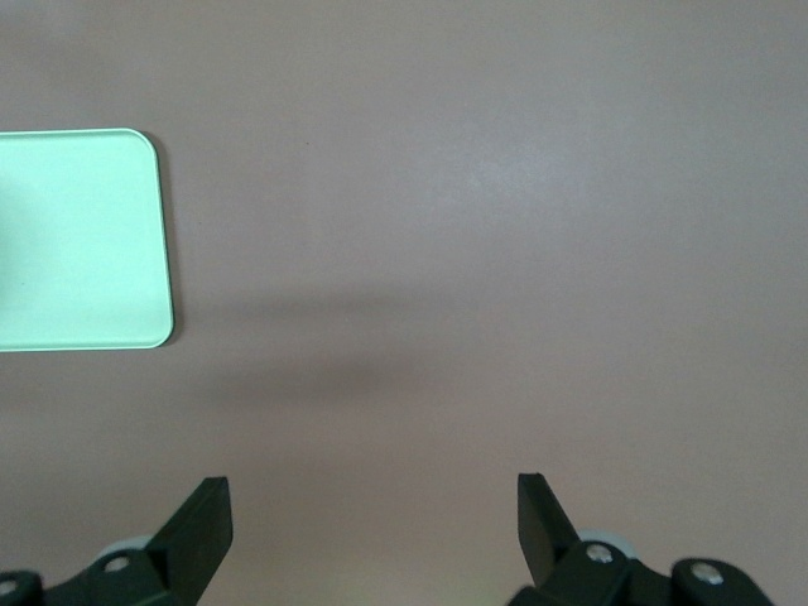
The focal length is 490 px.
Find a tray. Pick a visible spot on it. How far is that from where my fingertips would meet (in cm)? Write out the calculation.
Where the fingertips would meet: pixel (374, 482), depth ≈ 16.4 cm
Tray: pixel (85, 284), depth ≈ 60.6 cm
Forward = object depth - fingertip depth = 60.6 - 16.4 = 44.2 cm
Right of the fingertips ≈ -39.2 cm
Down from the fingertips ≈ -8.5 cm
Straight-line distance = √(forward² + right² + down²) = √(44.2² + (-39.2)² + (-8.5)²) = 59.7 cm
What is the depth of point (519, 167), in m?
0.568
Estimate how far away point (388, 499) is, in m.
0.638
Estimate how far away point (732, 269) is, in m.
0.576
